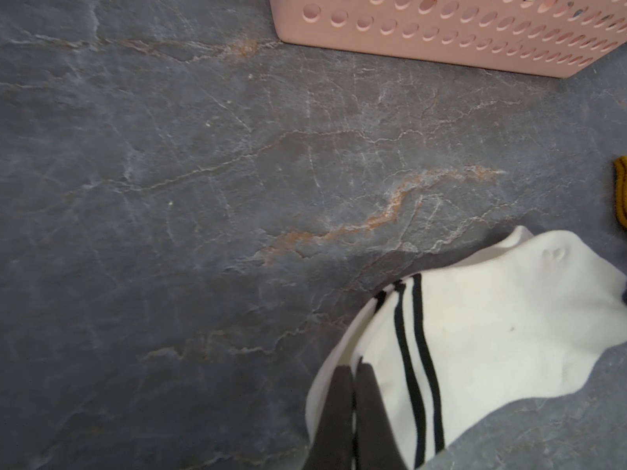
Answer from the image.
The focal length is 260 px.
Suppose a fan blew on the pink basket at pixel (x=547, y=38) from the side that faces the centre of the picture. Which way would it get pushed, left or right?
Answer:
right
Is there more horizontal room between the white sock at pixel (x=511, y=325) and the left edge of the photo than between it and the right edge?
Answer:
yes
